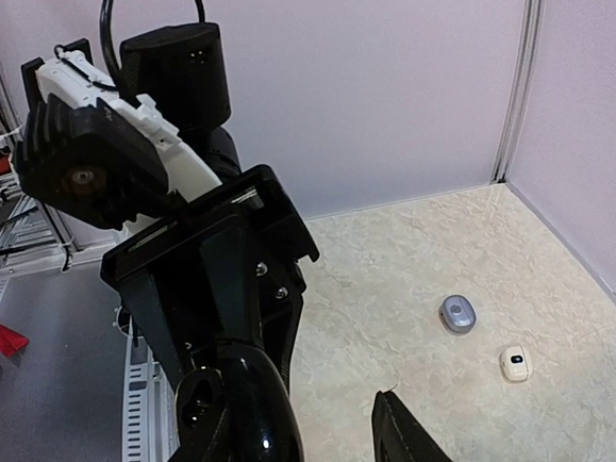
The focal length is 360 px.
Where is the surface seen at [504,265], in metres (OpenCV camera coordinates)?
(0.360, 0.064, 0.596)

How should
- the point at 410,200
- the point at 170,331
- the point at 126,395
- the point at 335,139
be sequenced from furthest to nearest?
1. the point at 410,200
2. the point at 335,139
3. the point at 126,395
4. the point at 170,331

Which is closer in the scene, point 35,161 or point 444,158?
point 35,161

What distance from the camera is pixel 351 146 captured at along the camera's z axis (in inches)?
27.49

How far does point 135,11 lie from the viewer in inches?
17.32

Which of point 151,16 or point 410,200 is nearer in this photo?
point 151,16

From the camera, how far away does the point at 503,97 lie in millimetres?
706

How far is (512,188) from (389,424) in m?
0.881

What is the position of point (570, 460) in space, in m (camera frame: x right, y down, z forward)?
(0.346, 0.303, 0.323)

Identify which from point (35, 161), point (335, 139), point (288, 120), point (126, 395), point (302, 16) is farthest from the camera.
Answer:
point (335, 139)

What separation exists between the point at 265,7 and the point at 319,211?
16.92 inches

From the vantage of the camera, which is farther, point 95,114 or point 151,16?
point 151,16

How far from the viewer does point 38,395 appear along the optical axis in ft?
1.378

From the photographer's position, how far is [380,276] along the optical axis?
600 mm

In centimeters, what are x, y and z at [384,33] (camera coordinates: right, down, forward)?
(13.6, -34.5, 56.3)

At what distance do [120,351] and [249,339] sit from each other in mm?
485

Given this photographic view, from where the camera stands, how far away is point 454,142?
75.4 centimetres

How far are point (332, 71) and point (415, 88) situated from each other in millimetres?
176

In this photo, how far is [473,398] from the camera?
0.419m

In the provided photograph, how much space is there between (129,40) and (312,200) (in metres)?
0.587

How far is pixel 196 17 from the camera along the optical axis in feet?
1.560

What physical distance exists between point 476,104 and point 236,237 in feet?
2.437

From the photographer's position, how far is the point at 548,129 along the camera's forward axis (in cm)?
64.3
